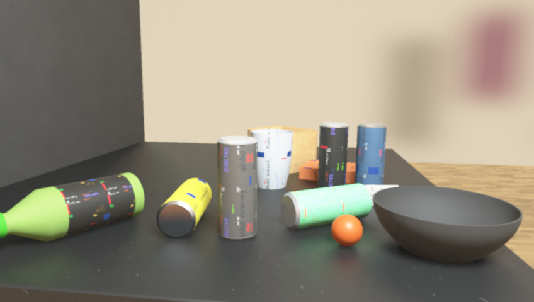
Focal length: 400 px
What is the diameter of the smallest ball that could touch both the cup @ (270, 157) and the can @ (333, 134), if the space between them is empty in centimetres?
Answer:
6
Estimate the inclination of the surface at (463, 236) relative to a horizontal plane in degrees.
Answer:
75
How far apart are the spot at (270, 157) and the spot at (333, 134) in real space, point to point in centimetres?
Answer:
13
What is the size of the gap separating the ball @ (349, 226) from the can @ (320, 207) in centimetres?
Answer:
4
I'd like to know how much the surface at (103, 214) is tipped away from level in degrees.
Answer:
74
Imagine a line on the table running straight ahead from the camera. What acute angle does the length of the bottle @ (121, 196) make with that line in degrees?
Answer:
38
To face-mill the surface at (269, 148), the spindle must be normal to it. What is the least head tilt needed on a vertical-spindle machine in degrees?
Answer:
88
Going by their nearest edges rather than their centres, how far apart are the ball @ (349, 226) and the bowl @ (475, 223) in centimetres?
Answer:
2
